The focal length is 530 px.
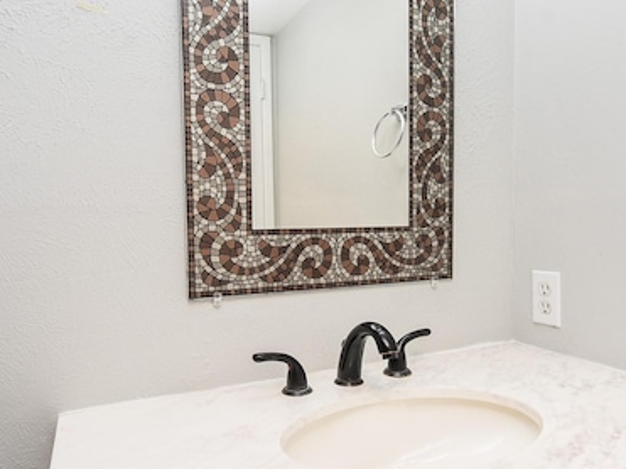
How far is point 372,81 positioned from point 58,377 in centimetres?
84

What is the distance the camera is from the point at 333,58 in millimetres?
1098

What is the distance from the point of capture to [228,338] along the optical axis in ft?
3.33

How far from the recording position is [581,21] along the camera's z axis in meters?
1.14

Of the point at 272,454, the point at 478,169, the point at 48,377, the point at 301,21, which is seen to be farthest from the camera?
the point at 478,169

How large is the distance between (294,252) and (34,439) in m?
0.56

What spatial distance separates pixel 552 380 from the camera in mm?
1025

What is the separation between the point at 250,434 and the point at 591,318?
0.78 m

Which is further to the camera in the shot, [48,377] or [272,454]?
[48,377]

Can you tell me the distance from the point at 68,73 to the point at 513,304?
110cm

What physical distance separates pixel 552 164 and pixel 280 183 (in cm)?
63

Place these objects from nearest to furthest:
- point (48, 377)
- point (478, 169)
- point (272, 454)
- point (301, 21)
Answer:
point (272, 454)
point (48, 377)
point (301, 21)
point (478, 169)

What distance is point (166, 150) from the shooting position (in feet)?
3.16

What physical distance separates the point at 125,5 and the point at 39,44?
0.52 ft

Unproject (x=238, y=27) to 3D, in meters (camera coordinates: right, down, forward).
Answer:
(-0.14, -0.38, 1.00)

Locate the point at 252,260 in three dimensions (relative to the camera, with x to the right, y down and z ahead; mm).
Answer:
(-118, 51, 1023)

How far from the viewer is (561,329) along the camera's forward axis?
1.20 meters

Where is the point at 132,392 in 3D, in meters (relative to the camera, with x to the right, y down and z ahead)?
(-0.33, 0.28, 0.94)

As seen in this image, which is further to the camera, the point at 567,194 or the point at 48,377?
the point at 567,194

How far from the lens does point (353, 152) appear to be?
1.12 metres

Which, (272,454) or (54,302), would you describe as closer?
(272,454)

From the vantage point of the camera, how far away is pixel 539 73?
1240 millimetres

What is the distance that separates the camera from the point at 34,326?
2.89 feet
